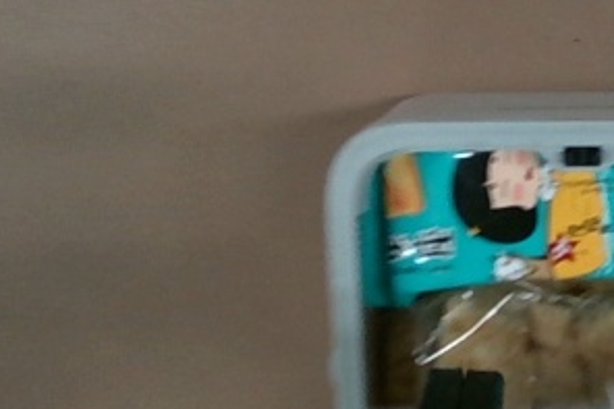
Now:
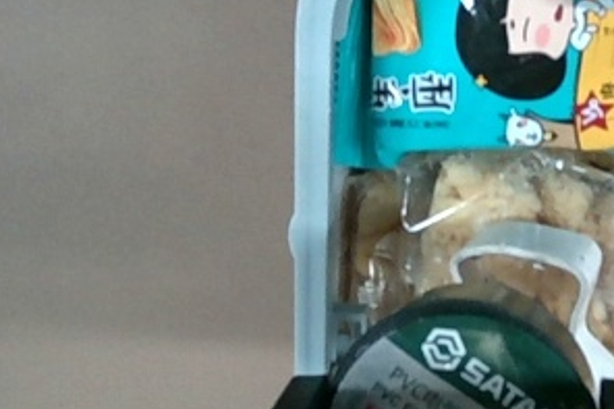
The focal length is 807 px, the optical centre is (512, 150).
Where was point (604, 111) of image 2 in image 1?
[571, 247]
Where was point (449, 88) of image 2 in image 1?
[448, 239]
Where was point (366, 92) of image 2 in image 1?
[384, 247]
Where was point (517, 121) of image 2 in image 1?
[504, 261]
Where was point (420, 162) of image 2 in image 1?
[429, 303]
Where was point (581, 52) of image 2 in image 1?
[549, 203]
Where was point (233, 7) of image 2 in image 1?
[274, 176]
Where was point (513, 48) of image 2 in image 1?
[495, 205]
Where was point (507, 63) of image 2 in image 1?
[491, 216]
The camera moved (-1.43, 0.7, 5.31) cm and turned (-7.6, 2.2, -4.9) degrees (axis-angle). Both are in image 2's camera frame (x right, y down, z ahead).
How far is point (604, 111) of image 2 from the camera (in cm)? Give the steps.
Same point in image 1: (571, 247)
Lens distortion: small
Without the rotation = (571, 247) rotated by (7.6, -2.2, 4.9) degrees = (536, 143)
Shift in x = 536 - 604 = -68 px
Pixels from centre = 536 - 512 = 24 px
Depth = (focal length * move right - pixels from centre * move ahead) / shift = (807 * (-1.43) - 24 * 5.31) / (-68) = (-1154.01 - 127.44) / (-68) = -1281.45 / (-68) = 18.8 cm
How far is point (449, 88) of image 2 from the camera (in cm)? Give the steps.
Same point in image 1: (448, 239)
Lens distortion: small
Without the rotation = (448, 239) rotated by (7.6, -2.2, 4.9) degrees = (414, 125)
Shift in y = 125 - 88 = 37 px
Pixels from centre = 125 - 150 = -25 px
Depth = (focal length * move down - pixels from centre * move ahead) / shift = (807 * 0.7 - (-25) * 5.31) / 37 = (564.9 - (-132.75)) / 37 = 697.65 / 37 = 18.9 cm
